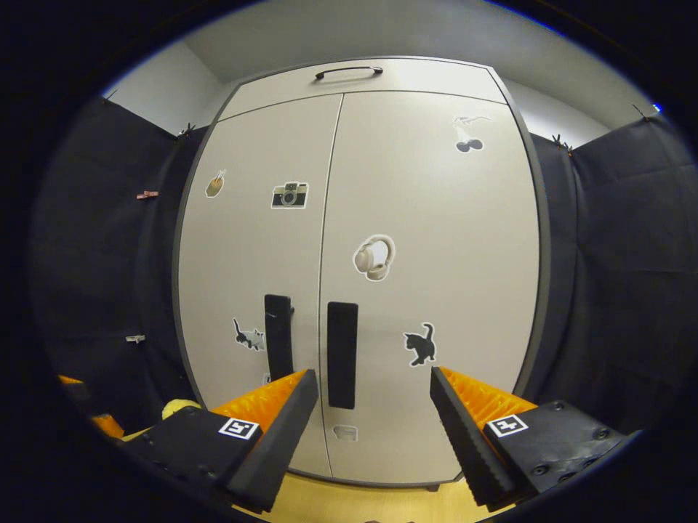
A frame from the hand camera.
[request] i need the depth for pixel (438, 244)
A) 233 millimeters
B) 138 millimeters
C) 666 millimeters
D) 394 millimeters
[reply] A
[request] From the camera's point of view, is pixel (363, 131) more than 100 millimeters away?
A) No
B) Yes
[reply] B
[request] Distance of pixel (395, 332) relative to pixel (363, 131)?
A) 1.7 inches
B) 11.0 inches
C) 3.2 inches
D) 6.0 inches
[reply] B
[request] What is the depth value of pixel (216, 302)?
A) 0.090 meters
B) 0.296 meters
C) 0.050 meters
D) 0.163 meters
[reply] B
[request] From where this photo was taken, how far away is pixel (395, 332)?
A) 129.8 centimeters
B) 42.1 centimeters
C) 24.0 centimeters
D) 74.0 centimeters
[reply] C
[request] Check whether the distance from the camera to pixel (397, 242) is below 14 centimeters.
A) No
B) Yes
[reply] A
